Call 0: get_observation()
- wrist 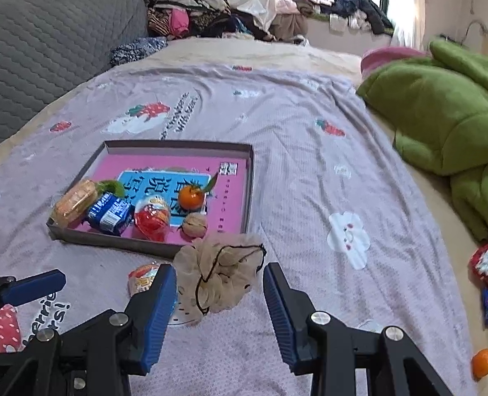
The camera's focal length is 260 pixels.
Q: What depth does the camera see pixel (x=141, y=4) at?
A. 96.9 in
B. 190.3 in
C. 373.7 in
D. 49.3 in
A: D
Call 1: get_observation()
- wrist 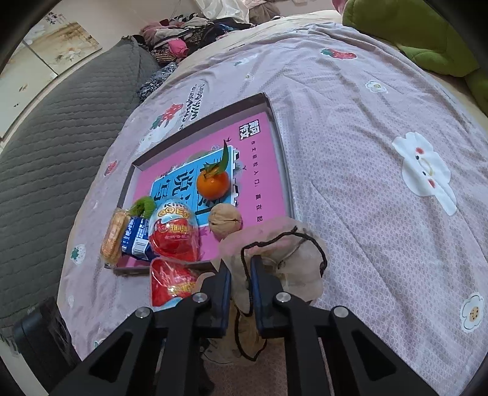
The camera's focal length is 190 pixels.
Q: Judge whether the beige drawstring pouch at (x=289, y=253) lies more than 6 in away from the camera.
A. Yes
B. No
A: B
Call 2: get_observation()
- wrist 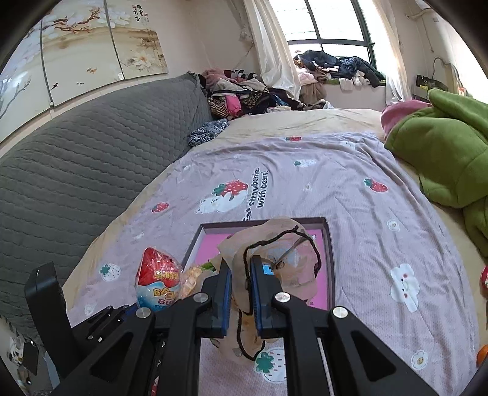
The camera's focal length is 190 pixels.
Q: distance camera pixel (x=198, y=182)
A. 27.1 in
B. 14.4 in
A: A
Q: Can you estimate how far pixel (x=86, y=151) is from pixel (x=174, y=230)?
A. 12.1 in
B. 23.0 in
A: B
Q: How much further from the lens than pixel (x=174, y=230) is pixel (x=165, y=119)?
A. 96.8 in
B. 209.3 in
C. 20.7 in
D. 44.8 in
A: C
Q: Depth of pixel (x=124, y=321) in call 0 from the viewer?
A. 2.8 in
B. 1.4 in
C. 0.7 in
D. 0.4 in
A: A
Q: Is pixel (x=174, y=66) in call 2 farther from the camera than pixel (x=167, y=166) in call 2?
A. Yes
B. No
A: A
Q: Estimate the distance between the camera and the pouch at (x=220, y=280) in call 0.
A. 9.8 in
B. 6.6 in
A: A
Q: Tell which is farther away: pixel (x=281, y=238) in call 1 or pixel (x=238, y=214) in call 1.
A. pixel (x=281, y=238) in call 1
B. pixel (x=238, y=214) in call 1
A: B
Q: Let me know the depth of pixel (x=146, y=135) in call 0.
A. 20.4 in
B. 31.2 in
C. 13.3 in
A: A
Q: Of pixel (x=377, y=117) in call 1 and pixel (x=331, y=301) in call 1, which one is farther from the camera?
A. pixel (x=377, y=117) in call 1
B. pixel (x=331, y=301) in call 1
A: A
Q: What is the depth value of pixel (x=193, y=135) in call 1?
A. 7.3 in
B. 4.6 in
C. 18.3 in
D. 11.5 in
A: D
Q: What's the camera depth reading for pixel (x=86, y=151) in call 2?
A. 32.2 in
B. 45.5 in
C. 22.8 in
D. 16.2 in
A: C
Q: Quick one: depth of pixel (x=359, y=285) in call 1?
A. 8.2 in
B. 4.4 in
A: B
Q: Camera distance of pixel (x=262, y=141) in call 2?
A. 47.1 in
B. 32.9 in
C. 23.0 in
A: B
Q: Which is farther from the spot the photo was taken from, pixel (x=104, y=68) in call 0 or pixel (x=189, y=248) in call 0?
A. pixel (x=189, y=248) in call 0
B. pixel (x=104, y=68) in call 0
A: B
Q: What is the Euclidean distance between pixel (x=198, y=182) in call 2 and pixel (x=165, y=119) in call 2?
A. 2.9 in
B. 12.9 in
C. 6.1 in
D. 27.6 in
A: D
